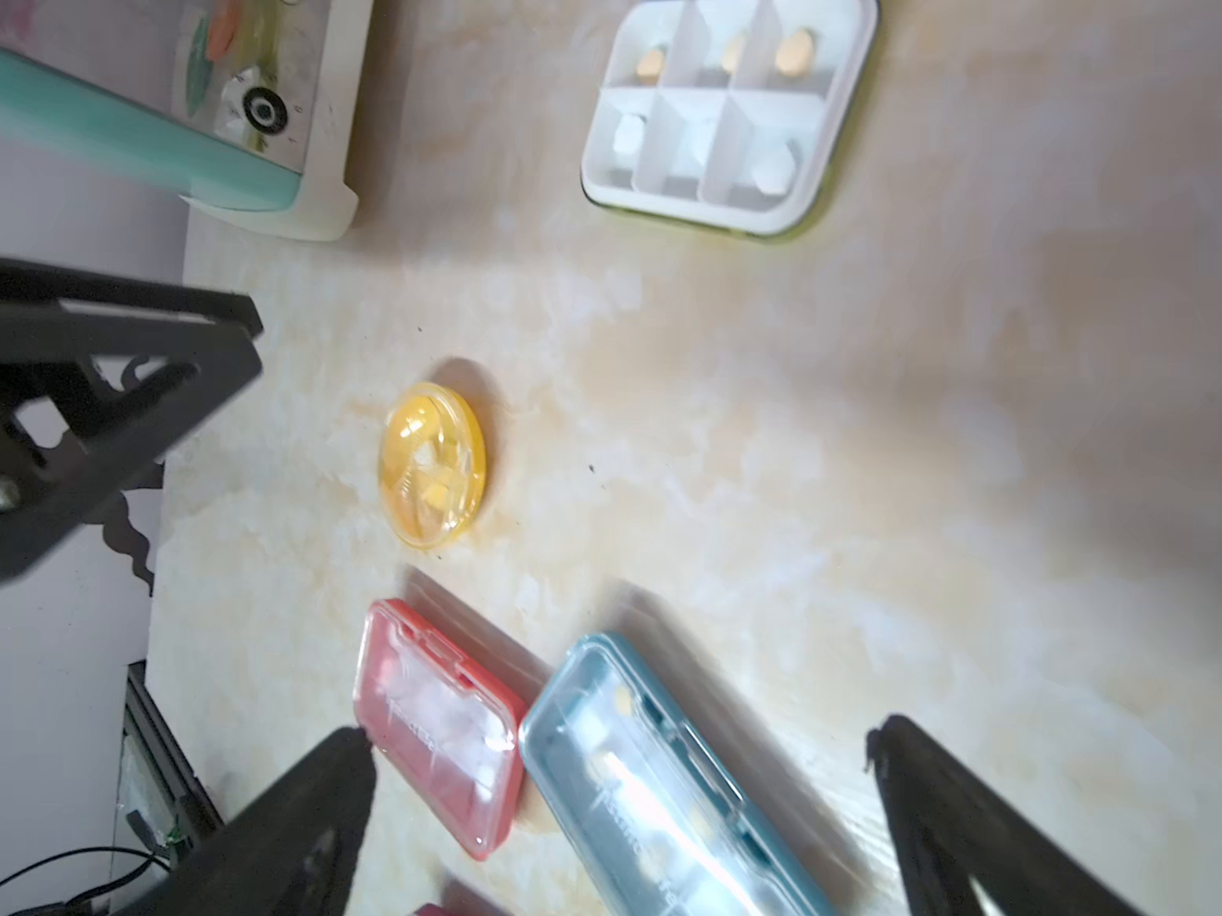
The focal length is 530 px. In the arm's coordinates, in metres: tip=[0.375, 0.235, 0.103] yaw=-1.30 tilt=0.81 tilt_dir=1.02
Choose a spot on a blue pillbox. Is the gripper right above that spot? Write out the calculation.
Blue pillbox: pixel (669, 800)
Spot straight below the gripper: (796, 654)
Offset right in the image ≈ -0.038 m
Offset up in the image ≈ -0.047 m
Image right, in the arm's axes = (cos(yaw), sin(yaw)) = (cos(-1.30), sin(-1.30)) = (0.267, -0.964)
Image up, in the arm's axes = (-sin(yaw), cos(yaw)) = (0.964, 0.267)
Move = offset right · image right + offset up · image up = -0.038 · (0.267, -0.964) + (-0.047) · (0.964, 0.267) = (-0.055, 0.024) m
New position = tip + move = (0.375, 0.235) + (-0.055, 0.024) = (0.320, 0.259) m
Distance to move = √((-0.055)² + 0.024²) = 0.060 m
Lined up (within 0.02 m)? 0.060 ≥ 0.02, so no
